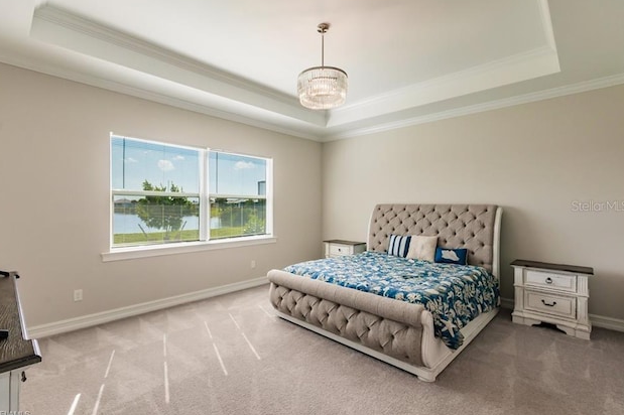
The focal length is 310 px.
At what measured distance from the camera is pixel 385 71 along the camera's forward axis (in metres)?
3.61

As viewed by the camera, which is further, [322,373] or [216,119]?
[216,119]

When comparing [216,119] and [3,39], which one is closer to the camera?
[3,39]

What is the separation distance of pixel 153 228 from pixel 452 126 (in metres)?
4.18

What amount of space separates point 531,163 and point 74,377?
494 centimetres

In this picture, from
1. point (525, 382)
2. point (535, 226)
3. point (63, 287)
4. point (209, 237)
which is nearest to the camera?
point (525, 382)

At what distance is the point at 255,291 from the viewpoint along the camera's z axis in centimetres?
457

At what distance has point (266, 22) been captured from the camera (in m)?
2.65

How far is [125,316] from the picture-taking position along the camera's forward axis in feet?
11.4

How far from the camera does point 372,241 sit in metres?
4.77

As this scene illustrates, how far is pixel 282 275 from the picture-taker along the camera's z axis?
3341mm

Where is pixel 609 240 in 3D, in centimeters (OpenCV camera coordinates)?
(311, 34, 328)

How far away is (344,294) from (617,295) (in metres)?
2.92

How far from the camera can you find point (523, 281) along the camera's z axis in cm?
337

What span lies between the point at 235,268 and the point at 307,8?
11.4ft

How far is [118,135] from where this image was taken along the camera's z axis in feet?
11.3

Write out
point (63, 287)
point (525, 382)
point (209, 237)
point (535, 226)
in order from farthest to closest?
point (209, 237) → point (535, 226) → point (63, 287) → point (525, 382)

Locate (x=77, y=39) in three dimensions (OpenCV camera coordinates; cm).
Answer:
(-204, -146, 266)

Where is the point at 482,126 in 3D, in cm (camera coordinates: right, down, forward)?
(222, -106, 406)

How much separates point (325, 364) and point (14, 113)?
140 inches

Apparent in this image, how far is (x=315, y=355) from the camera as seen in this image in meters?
2.68

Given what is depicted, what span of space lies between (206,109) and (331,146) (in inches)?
96.0

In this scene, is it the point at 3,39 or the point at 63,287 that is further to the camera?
the point at 63,287
